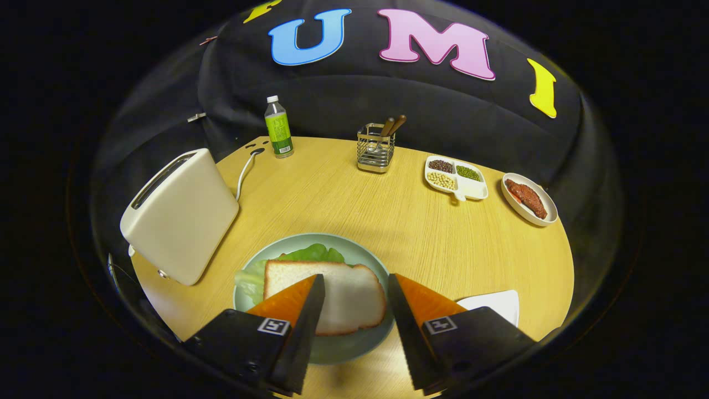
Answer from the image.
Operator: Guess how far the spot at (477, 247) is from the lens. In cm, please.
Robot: 25.0 centimetres
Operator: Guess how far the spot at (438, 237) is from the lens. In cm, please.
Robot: 27.3 centimetres
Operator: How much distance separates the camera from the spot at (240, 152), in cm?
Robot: 56.3 centimetres
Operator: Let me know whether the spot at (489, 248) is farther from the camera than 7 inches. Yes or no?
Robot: yes
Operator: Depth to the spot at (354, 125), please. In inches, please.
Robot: 22.1 inches
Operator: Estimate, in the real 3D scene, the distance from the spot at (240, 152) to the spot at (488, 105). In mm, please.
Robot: 893 millimetres
